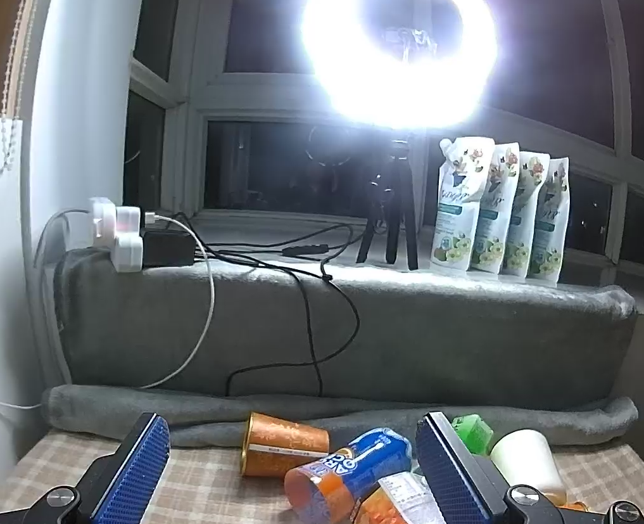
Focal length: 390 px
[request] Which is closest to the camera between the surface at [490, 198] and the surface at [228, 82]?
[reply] The surface at [490, 198], I think.
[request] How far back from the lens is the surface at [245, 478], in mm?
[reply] 355 millimeters.
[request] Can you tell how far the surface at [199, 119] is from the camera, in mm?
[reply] It's about 1094 millimeters away.
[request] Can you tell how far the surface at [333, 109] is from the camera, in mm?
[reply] That's 1117 millimeters.
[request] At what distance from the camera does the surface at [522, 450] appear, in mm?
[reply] Roughly 328 millimeters from the viewpoint.
